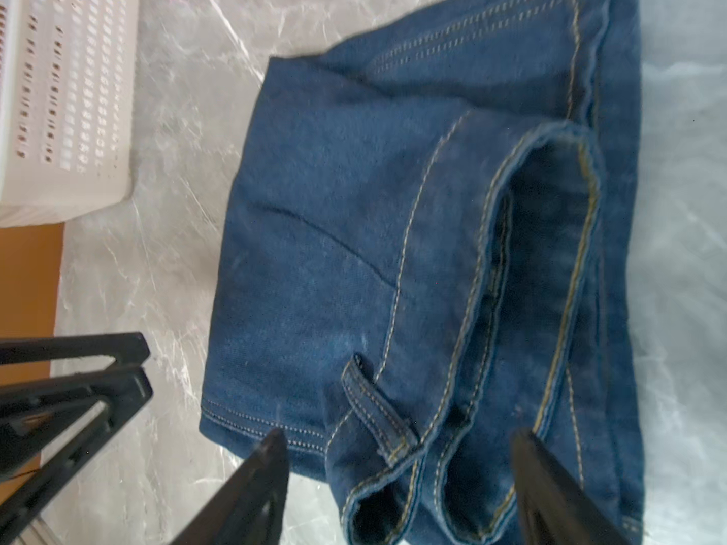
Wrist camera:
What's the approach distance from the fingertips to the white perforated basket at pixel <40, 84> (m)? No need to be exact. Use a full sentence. Depth-wise, along the approach, the white perforated basket at pixel <40, 84> lies in front of the fingers by 0.27 m.
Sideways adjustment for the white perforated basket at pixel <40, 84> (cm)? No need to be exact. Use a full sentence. Compared with the fingertips, the white perforated basket at pixel <40, 84> sits off to the side by 31 cm left.
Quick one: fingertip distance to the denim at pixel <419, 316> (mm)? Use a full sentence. Right now, the denim at pixel <419, 316> is 51 mm from the gripper tips.
